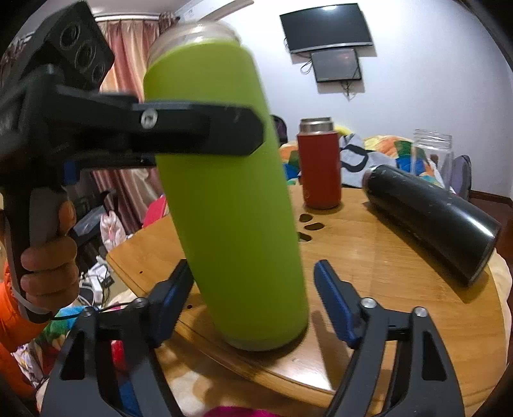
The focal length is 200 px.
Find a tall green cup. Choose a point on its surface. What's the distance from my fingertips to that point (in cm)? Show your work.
Where the fingertips would meet: pixel (253, 267), depth ≈ 12.9 cm
Tall green cup: pixel (230, 209), depth ≈ 7.3 cm
Ahead = object depth − fingertip depth = 7.3 − 12.9 = -5.6 cm
Right of the fingertips ≈ -0.9 cm
Down from the fingertips ≈ -3.8 cm
Total distance = √(ahead² + right² + down²) = √((-5.6)² + (-0.9)² + (-3.8)²) = 6.8 cm
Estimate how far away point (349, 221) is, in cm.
23.2
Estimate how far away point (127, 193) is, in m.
1.561
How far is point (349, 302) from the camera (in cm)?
7.5
